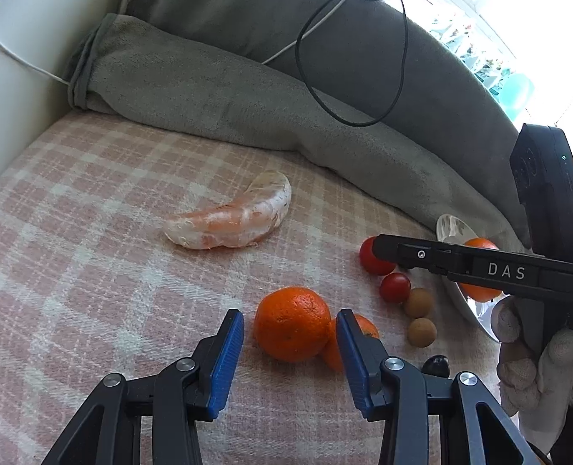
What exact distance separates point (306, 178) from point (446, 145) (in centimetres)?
20.1

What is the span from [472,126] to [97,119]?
42.6cm

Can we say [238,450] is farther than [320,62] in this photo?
No

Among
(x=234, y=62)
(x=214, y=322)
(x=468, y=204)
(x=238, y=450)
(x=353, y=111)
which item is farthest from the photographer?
(x=468, y=204)

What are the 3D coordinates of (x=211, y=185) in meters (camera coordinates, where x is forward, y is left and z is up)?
(0.190, 0.058, 0.037)

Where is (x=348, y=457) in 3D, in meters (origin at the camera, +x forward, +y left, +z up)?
(0.103, -0.036, -0.131)

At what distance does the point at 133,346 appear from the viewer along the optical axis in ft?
0.334

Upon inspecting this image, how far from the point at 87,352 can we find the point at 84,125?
0.203 m

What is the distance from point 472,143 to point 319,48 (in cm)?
23.1

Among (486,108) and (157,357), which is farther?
(486,108)

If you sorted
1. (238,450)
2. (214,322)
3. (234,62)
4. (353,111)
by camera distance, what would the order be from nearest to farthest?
1. (238,450)
2. (214,322)
3. (234,62)
4. (353,111)

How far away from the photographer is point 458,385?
5.6cm

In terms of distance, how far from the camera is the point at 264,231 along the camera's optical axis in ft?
0.563

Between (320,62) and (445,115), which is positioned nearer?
(320,62)

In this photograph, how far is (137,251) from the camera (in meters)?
0.134

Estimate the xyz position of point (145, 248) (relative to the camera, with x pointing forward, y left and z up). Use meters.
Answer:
(0.137, 0.084, -0.009)

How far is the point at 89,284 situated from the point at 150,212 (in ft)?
0.207

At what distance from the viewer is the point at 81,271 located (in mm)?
110

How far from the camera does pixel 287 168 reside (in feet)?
0.794

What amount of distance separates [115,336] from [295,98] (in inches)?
9.23

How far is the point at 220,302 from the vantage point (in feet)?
0.457

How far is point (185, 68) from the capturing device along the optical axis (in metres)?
0.195

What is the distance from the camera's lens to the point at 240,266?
0.160 metres
